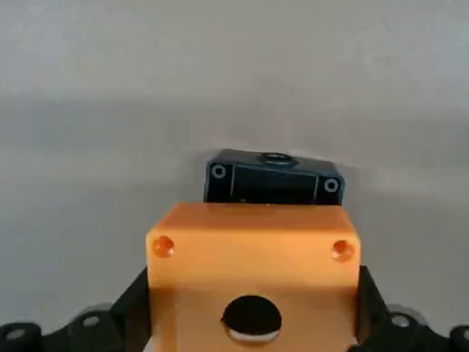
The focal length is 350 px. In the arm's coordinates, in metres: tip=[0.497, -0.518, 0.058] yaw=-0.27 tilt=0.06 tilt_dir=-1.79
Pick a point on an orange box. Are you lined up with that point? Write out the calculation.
Orange box: at (214, 254)
Where the gripper would land: (258, 274)
Offset right in the image: about -0.014 m
Offset up in the image: about 0.023 m
Image right, in the arm's axes = (cos(yaw), sin(yaw)) = (cos(-0.27), sin(-0.27)) = (0.964, -0.267)
Image up, in the arm's axes = (-sin(yaw), cos(yaw)) = (0.267, 0.964)
Move = offset right * image right + offset up * image up = -0.014 * (0.964, -0.267) + 0.023 * (0.267, 0.964) = (-0.007, 0.026) m
Goal = tip + move = (0.497, -0.518) + (-0.007, 0.026) = (0.490, -0.492) m
Distance to move = sqrt((-0.007)^2 + 0.026^2) = 0.027 m
Lined up (within 0.02 m)? 0.027 >= 0.02, so no
